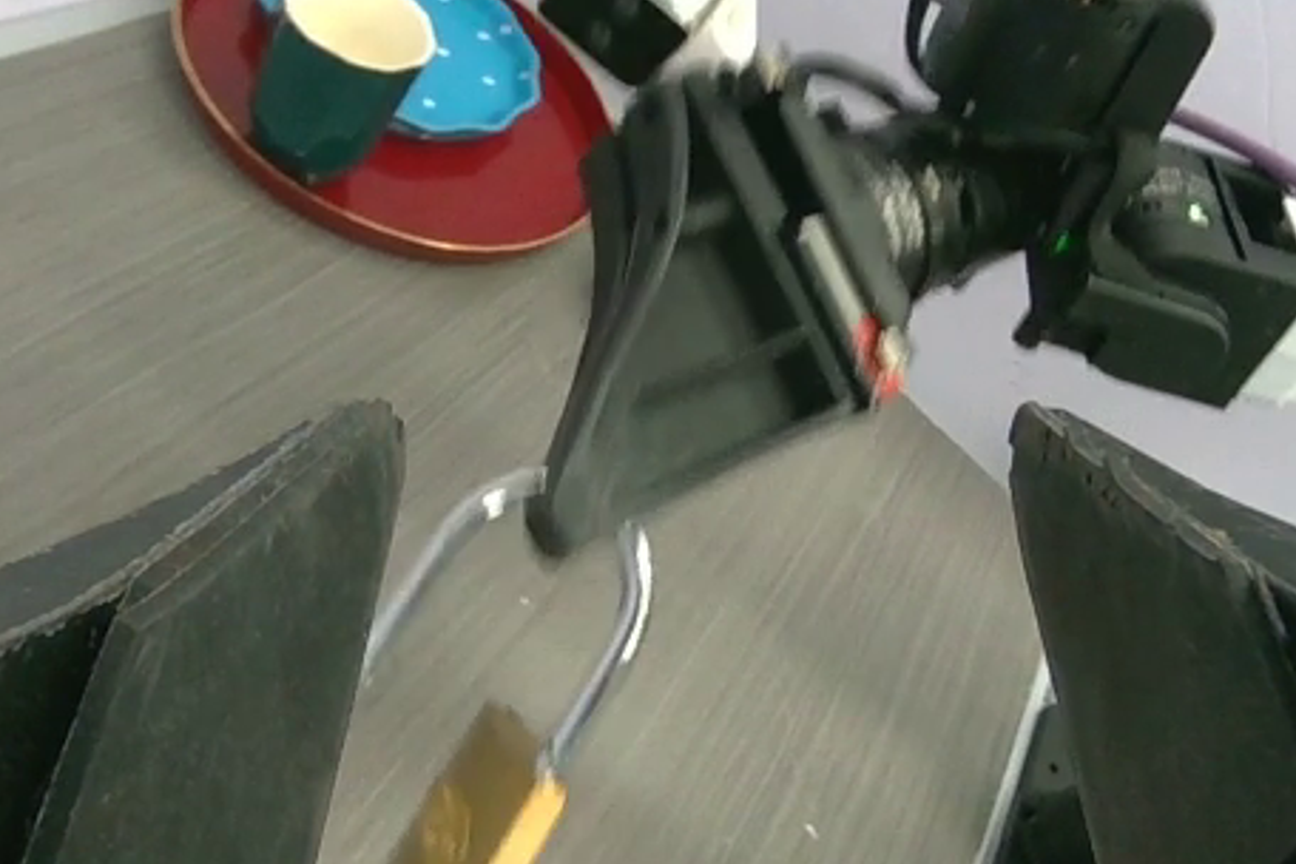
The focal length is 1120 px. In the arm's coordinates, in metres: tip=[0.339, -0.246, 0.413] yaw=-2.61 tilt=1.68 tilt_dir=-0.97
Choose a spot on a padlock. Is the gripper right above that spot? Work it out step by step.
Padlock: at (484, 822)
Going straight down, the gripper lands: below the image
Gap right in the image ≈ 0.026 m
Gap up in the image ≈ 0.002 m
Image right, in the arm's axes = (cos(yaw), sin(yaw)) = (cos(-2.61), sin(-2.61)) = (-0.862, -0.507)
Image up, in the arm's axes = (-sin(yaw), cos(yaw)) = (0.507, -0.862)
Move = gap right × image right + gap up × image up = 0.026 × (-0.862, -0.507) + 0.002 × (0.507, -0.862) = (-0.021, -0.015) m
Goal = tip + move = (0.339, -0.246) + (-0.021, -0.015) = (0.318, -0.261) m
Length of the move = √((-0.021)² + (-0.015)²) = 0.026 m
Lined up (within 0.02 m)? 0.026 ≥ 0.02, so no
